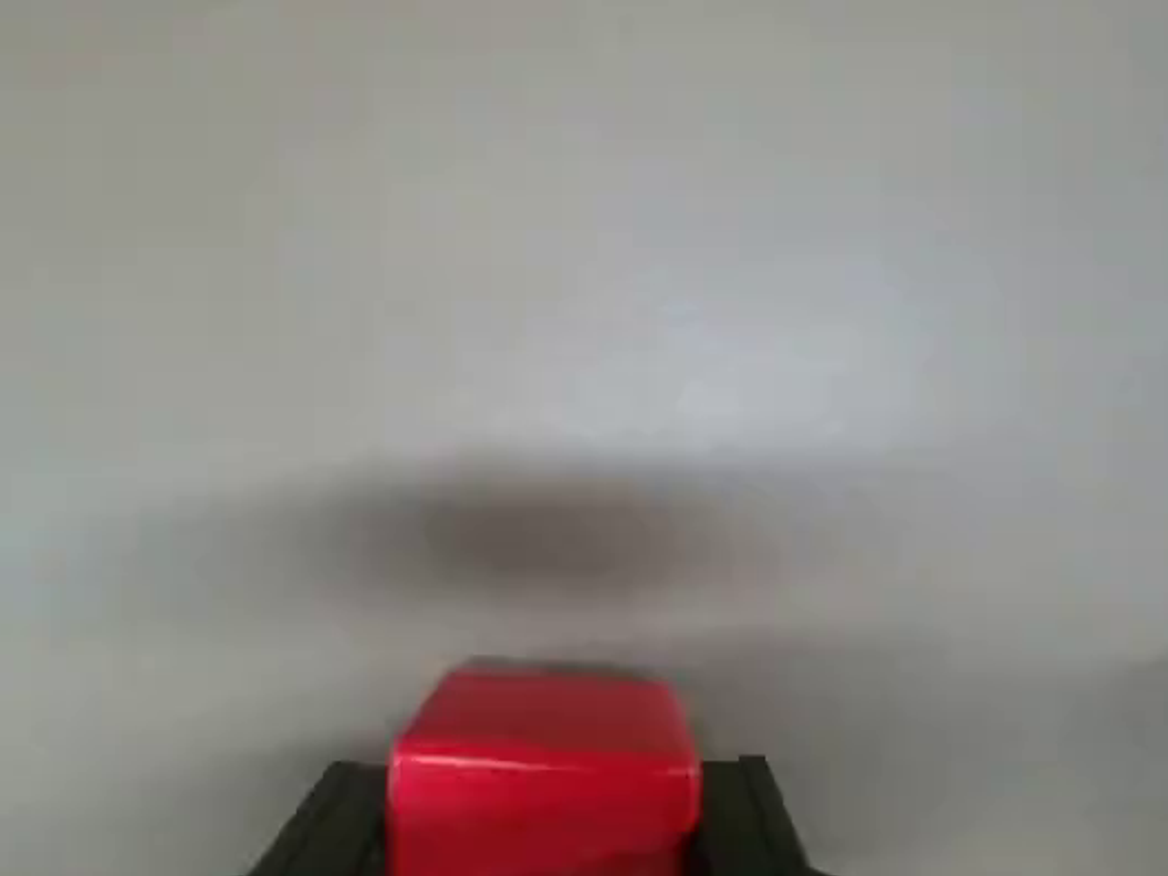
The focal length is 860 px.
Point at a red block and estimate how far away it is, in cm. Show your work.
Location: (538, 843)
Opposite edges: (387, 845), (681, 863)
Size in the image = √((681 - 387)² + (863 - 845)²) = 295 px
True size ≈ 4.3 cm
Distance = focal length × true size / size in the image = 860 × 4.3 / 295 = 12.5 cm
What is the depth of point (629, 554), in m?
0.19
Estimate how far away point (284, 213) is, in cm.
18.9
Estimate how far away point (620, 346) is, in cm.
19.1
